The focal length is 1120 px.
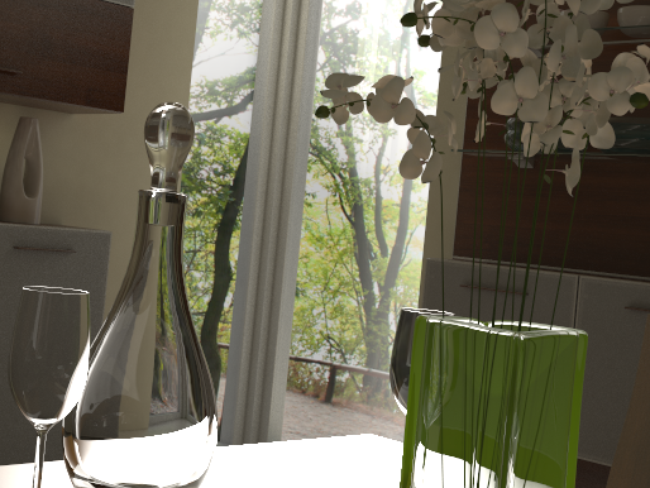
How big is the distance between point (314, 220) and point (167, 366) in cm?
406

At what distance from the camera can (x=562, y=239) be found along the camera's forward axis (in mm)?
4055

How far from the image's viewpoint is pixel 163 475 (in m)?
1.07

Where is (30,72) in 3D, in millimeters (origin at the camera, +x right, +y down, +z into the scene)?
(-1018, -593, 3806)

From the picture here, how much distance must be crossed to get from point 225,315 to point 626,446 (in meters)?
3.40

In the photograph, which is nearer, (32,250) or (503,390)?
(503,390)

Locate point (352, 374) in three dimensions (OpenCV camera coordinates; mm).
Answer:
(115, 567, 4919)

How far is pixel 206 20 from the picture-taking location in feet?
16.2

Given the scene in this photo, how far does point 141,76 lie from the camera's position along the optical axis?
456 centimetres

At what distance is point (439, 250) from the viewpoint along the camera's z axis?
448 centimetres

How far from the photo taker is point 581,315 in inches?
142

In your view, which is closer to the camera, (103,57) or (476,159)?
(103,57)

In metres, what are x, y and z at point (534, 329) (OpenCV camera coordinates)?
(0.19, 0.08, 1.04)

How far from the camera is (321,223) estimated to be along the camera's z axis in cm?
510

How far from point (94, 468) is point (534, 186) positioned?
128 inches

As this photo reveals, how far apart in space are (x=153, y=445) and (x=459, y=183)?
3.41 m

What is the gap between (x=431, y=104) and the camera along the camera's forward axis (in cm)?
469

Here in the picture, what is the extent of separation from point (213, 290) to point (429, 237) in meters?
1.11

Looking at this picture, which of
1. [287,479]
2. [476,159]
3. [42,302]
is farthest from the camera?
[476,159]

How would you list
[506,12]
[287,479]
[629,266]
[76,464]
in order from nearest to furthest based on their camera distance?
[506,12]
[76,464]
[287,479]
[629,266]

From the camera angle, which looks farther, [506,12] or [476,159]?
[476,159]

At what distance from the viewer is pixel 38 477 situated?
1.03m

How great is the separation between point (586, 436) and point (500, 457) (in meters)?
2.75
